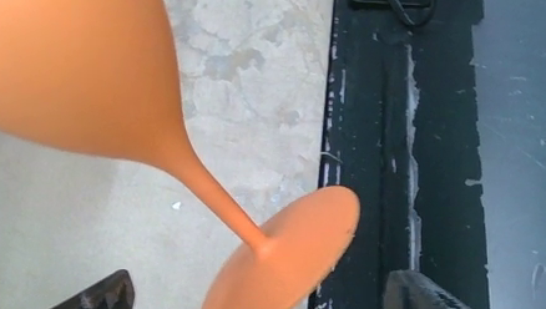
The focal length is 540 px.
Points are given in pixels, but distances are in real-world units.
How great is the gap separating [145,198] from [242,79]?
0.122m

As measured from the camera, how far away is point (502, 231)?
1.148 ft

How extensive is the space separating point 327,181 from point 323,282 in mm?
74

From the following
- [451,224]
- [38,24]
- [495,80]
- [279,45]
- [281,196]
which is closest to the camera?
[38,24]

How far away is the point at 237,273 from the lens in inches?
7.56

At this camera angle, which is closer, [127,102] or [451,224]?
[127,102]

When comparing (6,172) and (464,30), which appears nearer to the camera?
(6,172)

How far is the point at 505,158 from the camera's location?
37.7 centimetres

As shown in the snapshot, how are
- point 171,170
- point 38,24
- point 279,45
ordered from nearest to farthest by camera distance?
point 38,24, point 171,170, point 279,45

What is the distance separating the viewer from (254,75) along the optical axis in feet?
1.416

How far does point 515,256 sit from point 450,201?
0.181ft

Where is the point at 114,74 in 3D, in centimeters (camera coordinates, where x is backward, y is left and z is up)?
(-15.1, 4.3, 2.2)

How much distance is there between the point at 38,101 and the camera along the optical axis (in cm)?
14.7

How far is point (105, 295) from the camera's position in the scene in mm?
125

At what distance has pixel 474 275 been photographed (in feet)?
1.102

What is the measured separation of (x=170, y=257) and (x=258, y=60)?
17.5cm

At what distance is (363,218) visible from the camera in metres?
0.363

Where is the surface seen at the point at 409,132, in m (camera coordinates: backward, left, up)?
(-0.393, -0.101, 0.016)

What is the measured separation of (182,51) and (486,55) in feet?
0.799

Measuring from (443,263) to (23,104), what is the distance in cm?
27.7

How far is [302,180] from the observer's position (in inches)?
15.12

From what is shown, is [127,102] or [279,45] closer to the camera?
[127,102]

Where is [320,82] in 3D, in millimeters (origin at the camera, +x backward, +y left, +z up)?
(-425, -38, 56)
